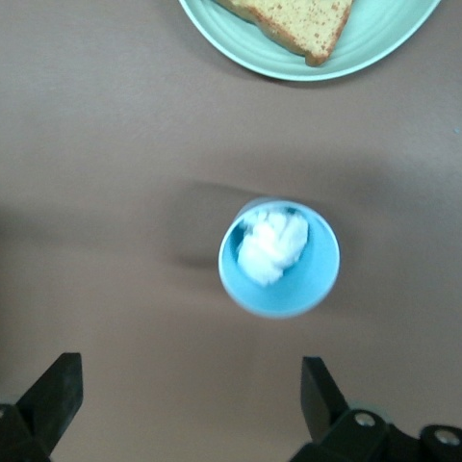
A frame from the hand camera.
Find: distance between gripper tips and the cup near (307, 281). A rough figure will do.
Answer: 14 centimetres
